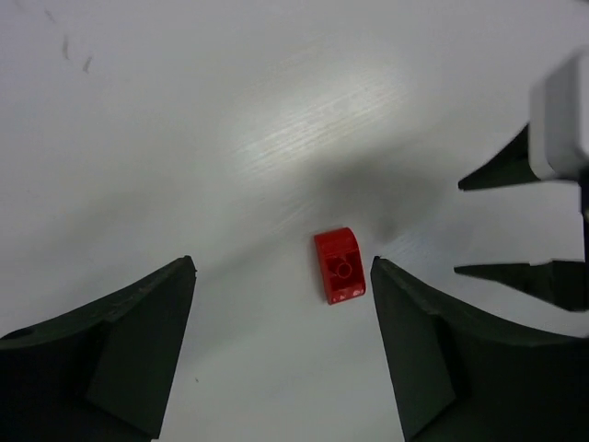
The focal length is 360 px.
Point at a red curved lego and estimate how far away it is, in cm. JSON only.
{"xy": [338, 250], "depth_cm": 29.4}
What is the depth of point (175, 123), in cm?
27.6
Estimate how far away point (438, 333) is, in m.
0.080
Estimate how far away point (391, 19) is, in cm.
30.6
